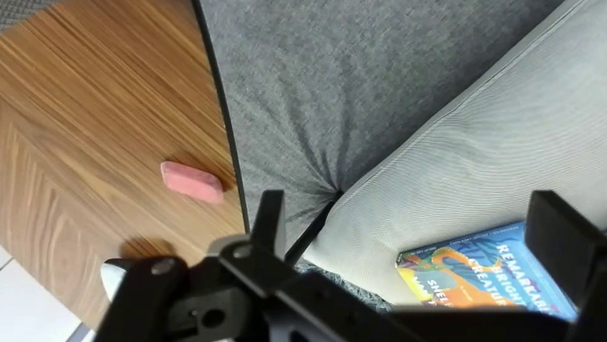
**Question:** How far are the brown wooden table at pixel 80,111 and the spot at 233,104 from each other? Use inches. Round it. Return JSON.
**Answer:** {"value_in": 23}

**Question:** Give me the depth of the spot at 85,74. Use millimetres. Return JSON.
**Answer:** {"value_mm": 329}

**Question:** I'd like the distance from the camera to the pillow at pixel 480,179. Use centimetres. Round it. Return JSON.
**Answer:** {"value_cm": 62}

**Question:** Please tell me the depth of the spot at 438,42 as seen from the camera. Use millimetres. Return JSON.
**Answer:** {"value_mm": 709}

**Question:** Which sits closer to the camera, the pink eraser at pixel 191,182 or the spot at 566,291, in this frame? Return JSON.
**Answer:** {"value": "spot at 566,291"}

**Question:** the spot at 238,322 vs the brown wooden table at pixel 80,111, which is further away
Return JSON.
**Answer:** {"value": "brown wooden table at pixel 80,111"}

